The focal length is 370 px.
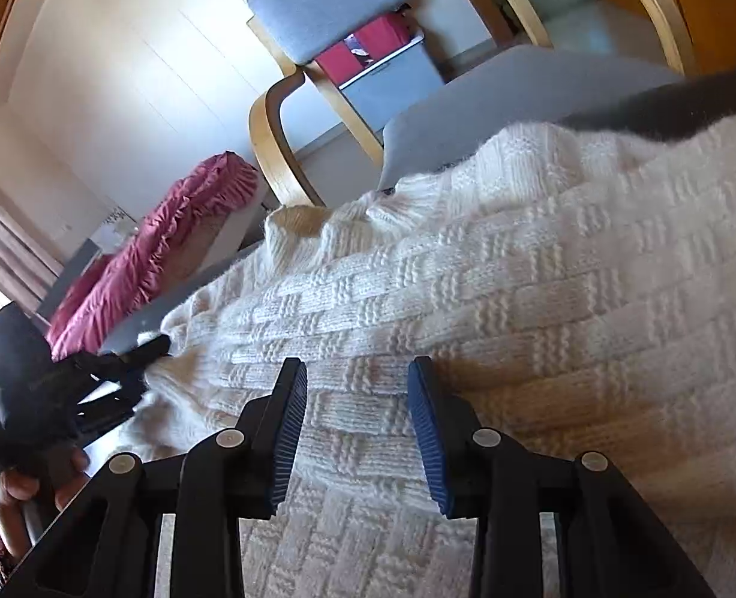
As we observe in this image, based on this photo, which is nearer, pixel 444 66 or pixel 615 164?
pixel 615 164

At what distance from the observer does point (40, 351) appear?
0.22 meters

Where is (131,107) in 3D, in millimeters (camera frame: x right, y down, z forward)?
(-1934, -1538, 2265)

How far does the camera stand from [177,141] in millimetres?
2499

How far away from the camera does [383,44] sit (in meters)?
1.52

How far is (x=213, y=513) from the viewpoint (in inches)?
2.20

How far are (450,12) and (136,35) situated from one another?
2.23 metres

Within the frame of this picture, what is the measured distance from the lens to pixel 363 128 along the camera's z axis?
26.48 inches

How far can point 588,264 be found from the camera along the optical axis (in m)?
0.11

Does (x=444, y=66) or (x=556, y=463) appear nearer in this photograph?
(x=556, y=463)

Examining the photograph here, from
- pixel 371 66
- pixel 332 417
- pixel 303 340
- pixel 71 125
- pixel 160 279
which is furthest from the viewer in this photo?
pixel 71 125

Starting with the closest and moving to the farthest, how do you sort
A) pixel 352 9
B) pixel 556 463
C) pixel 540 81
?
pixel 556 463, pixel 540 81, pixel 352 9

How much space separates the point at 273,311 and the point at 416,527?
14.7 centimetres

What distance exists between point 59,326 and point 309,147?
7.419 feet

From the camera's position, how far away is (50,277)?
7.809 ft

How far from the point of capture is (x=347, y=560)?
107 millimetres

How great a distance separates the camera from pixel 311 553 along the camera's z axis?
117mm

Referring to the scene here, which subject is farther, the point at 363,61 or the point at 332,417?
the point at 363,61

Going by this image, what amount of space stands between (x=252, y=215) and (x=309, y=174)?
53.9 cm

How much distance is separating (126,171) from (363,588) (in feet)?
12.07

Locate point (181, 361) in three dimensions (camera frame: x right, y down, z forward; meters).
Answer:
(-0.131, 0.046, 0.237)

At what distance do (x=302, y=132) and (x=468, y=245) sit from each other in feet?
8.39

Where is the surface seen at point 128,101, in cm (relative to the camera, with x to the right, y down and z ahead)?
(-194.8, -158.3, 221.9)
